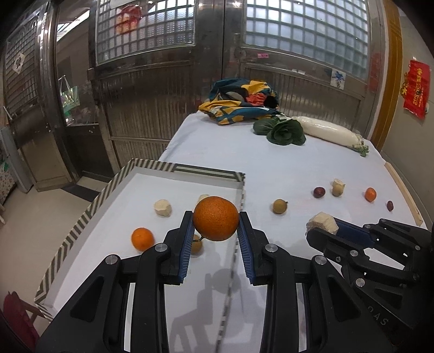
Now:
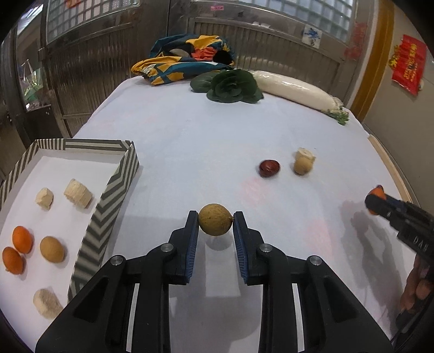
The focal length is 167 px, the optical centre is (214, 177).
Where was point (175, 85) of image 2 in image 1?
[237, 126]
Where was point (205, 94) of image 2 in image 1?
[265, 137]
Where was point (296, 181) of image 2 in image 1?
[334, 201]
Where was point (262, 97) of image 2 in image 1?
[305, 139]
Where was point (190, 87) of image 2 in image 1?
[252, 130]
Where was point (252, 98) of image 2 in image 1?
[299, 141]
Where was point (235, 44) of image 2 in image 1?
[278, 88]
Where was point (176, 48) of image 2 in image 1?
[232, 91]
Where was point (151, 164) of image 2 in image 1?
[249, 188]
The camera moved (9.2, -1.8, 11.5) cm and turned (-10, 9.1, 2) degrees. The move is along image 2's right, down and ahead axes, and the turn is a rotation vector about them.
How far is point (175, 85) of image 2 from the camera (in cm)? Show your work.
Match in image 1: (237, 126)
Lens distortion: too large to triangulate
Estimated depth ≈ 38.9 cm
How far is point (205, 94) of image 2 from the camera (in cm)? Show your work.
Match in image 1: (265, 137)
Lens distortion: too large to triangulate
Estimated depth ≈ 35.3 cm
